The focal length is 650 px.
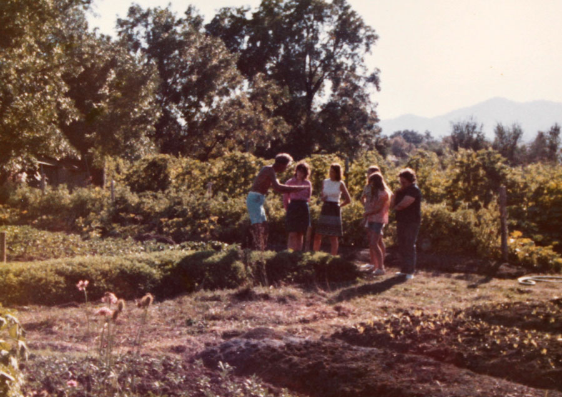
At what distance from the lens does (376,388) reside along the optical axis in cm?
403

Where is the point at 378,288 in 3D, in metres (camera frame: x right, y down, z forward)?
(1.35, 1.25, 9.00)

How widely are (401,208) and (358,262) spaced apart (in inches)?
93.8

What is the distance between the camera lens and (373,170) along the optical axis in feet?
33.2

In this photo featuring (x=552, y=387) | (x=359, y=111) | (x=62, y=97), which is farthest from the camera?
(x=359, y=111)

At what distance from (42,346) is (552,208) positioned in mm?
11875

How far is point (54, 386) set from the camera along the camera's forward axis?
12.8ft

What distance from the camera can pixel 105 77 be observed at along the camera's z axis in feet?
121

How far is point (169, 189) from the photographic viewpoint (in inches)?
695

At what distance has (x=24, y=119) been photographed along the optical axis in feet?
65.9

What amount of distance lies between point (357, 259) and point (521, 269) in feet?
9.45

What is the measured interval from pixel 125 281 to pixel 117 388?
514 centimetres

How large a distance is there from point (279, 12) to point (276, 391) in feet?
135

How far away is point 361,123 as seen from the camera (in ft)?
137

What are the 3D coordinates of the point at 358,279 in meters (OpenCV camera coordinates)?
(1.17, 1.23, 9.80)

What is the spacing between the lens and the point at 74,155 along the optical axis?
32875mm

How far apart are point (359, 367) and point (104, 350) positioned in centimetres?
181

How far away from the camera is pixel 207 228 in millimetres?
14164

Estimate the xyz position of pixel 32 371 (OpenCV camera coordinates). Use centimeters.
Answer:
(-157, 109, 407)

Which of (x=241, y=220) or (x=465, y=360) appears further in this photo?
(x=241, y=220)

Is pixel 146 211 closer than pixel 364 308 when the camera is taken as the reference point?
No

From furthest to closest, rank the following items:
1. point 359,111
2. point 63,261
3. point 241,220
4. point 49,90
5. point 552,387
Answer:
point 359,111, point 49,90, point 241,220, point 63,261, point 552,387
